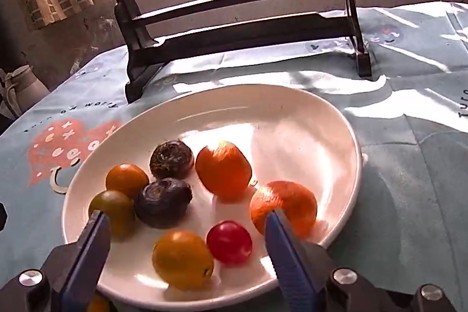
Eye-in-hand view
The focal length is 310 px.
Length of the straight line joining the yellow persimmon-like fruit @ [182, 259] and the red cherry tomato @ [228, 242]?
Somewhere around 1.2 inches.

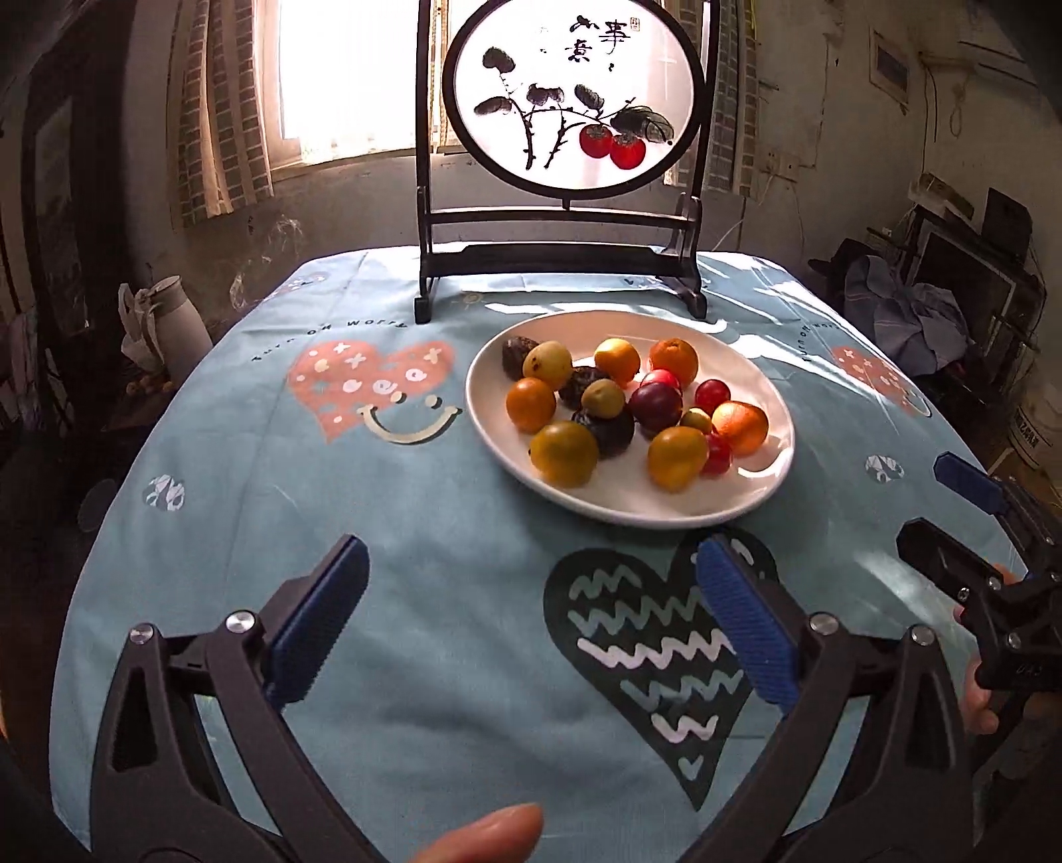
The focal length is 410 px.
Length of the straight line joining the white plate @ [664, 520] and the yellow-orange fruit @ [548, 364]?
Somewhere around 5.7 inches.

